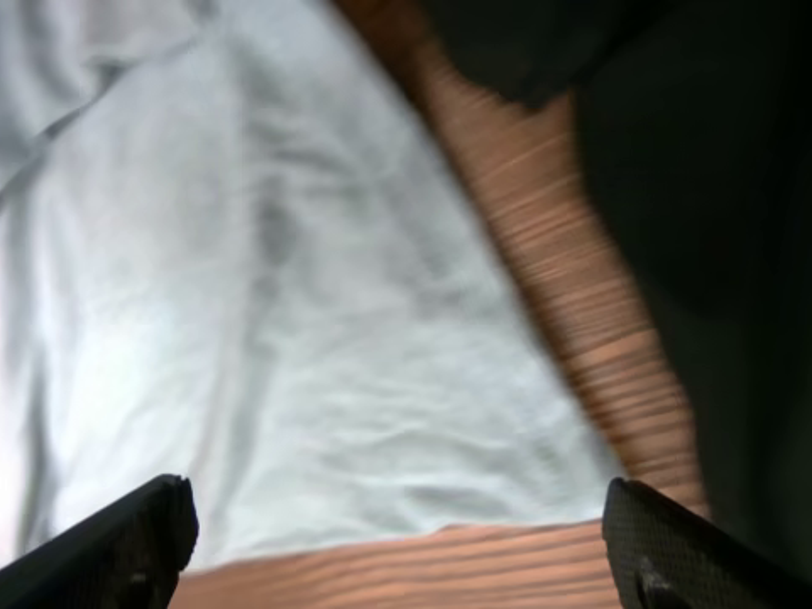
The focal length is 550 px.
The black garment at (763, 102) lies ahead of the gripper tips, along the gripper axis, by 3 cm.
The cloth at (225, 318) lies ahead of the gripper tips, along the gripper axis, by 11 cm.
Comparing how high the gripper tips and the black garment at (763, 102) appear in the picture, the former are lower.
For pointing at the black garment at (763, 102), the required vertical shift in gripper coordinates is up.
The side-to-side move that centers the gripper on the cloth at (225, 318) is 6 cm to the left.
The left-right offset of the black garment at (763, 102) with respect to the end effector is 6 cm to the right.
